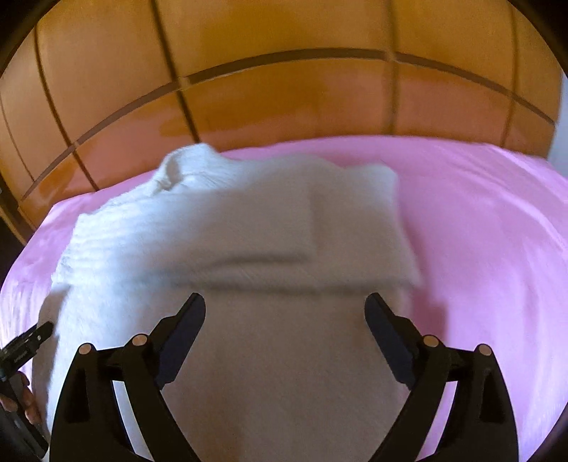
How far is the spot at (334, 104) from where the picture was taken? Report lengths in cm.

35.1 cm.

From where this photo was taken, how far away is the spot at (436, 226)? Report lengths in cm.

21.0 cm.

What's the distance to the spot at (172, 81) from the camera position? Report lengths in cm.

30.4 cm.

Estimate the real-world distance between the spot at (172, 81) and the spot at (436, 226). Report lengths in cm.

49.5 cm.

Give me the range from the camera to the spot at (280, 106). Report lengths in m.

0.359 m.

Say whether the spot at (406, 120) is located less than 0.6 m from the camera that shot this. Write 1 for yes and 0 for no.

1

